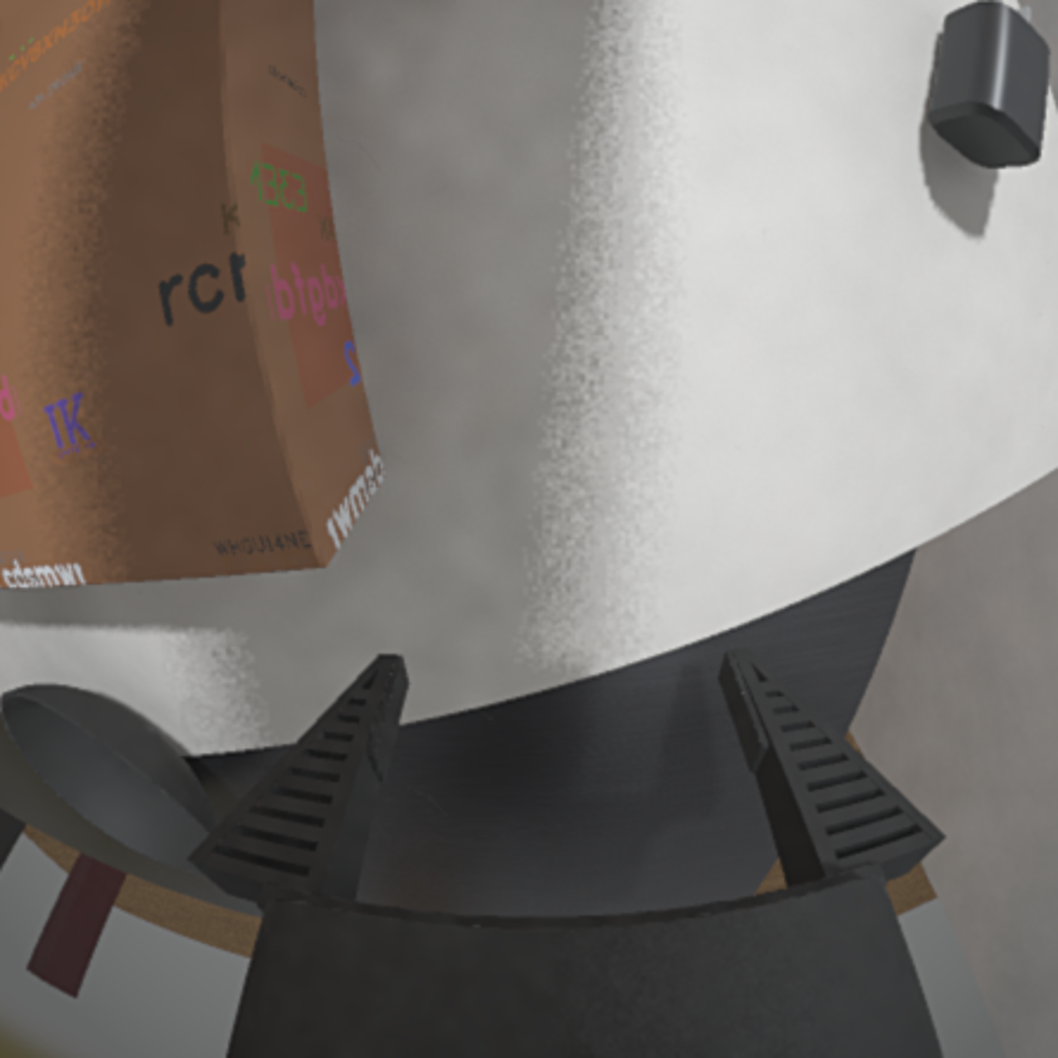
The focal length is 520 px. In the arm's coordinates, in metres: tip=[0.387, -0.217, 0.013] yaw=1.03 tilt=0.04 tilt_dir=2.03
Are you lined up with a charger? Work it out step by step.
Charger: pixel (971, 105)
Where the gripper would land: (560, 610)
Error right in the picture ≈ 0.106 m
Error up in the picture ≈ 0.158 m
Picture right, in the arm's axes = (cos(yaw), sin(yaw)) = (cos(1.03), sin(1.03)) = (0.515, 0.857)
Picture up, in the arm's axes = (-sin(yaw), cos(yaw)) = (-0.857, 0.515)
Move = error right × picture right + error up × picture up = 0.106 × (0.515, 0.857) + 0.158 × (-0.857, 0.515) = (-0.081, 0.172) m
Target = tip + move = (0.387, -0.217) + (-0.081, 0.172) = (0.306, -0.045) m
Distance to move = √((-0.081)² + 0.172²) = 0.190 m
Lined up (within 0.02 m)? 0.190 ≥ 0.02, so no
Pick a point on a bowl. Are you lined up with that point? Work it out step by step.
Bowl: pixel (108, 776)
Where the gripper would land: (560, 610)
Error right in the picture ≈ -0.268 m
Error up in the picture ≈ -0.135 m
Picture right, in the arm's axes = (cos(yaw), sin(yaw)) = (cos(1.03), sin(1.03)) = (0.515, 0.857)
Picture up, in the arm's axes = (-sin(yaw), cos(yaw)) = (-0.857, 0.515)
Move = error right × picture right + error up × picture up = -0.268 × (0.515, 0.857) + (-0.135) × (-0.857, 0.515) = (-0.022, -0.299) m
Target = tip + move = (0.387, -0.217) + (-0.022, -0.299) = (0.365, -0.516) m
Distance to move = √((-0.022)² + (-0.299)²) = 0.300 m
Lined up (within 0.02 m)? 0.300 ≥ 0.02, so no
